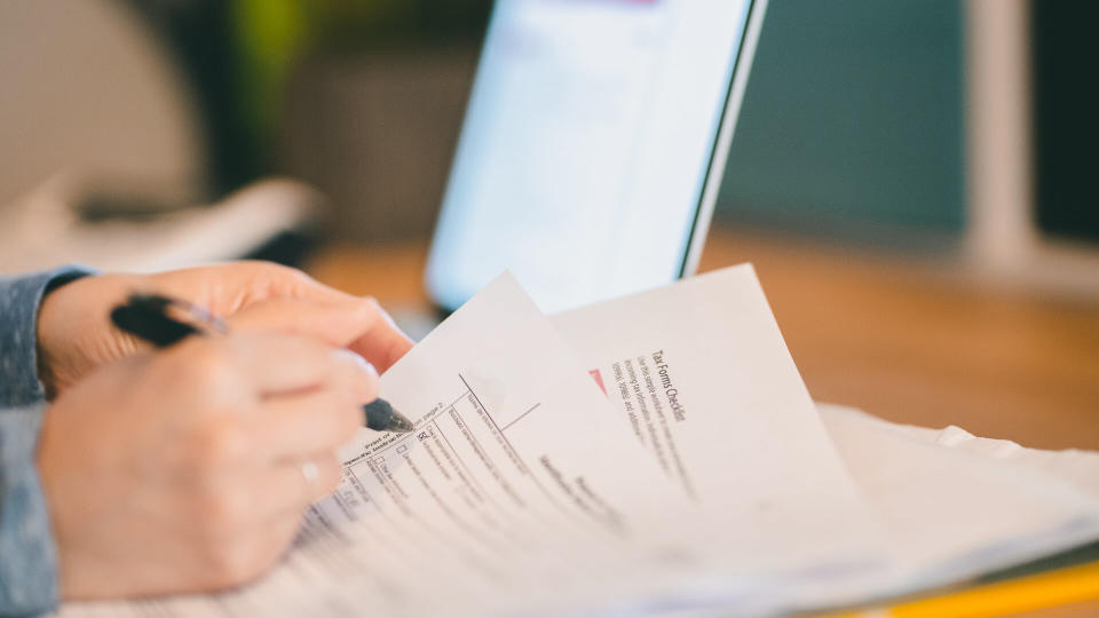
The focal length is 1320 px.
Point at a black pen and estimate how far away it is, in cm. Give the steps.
Location: (200, 321)
Edges: (120, 304), (413, 428)
Span in pixels = √((413 - 120)² + (428 - 304)²) = 318 px
True span ≈ 13.0 cm
Depth = focal length · true span / span in pixels = 1320 · 13.0 / 318 = 54.0 cm
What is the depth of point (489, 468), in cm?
56.0
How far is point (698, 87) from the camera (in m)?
0.76
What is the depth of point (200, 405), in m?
0.50
